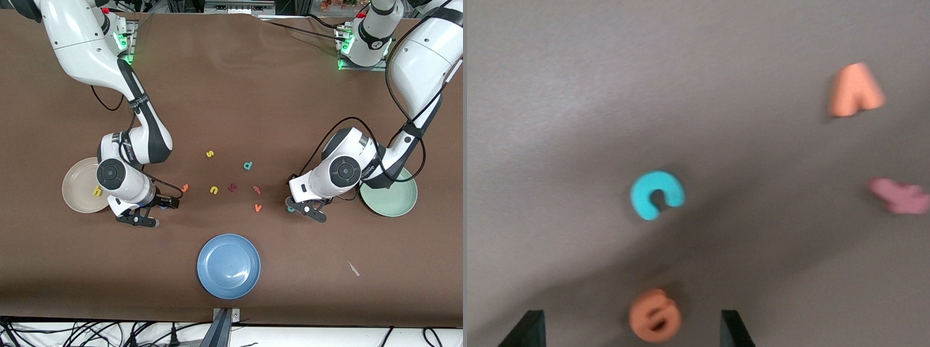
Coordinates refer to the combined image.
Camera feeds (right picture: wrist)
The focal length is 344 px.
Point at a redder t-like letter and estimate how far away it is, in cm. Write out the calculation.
Position in the image: (900, 195)
Opposite edges: (896, 213), (903, 183)
Apparent size = sqrt((903 - 896)**2 + (213 - 183)**2) = 31 px
Real size ~ 1.6 cm
Distance from the camera = focal length * real size / apparent size = 344 * 1.6 / 31 = 17.8 cm
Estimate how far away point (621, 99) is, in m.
0.164
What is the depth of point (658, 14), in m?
0.159
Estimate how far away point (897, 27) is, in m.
0.172
